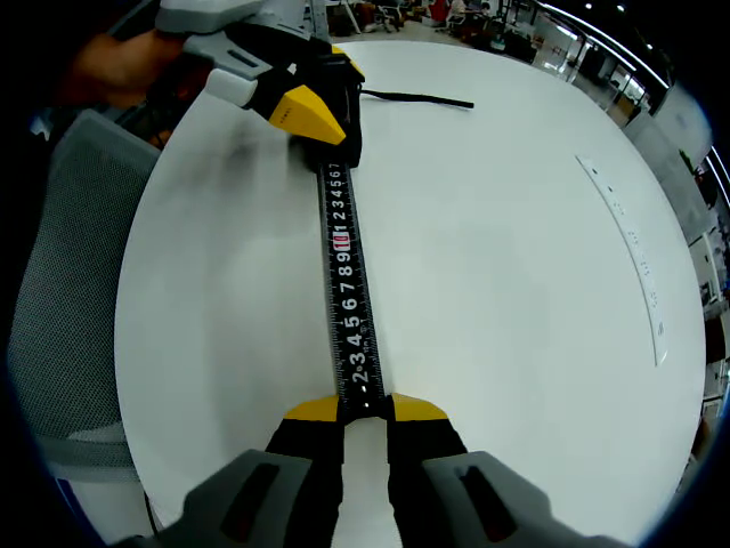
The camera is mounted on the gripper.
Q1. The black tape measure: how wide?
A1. 0.9 inches.

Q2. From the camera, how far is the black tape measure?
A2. 4.3 inches.

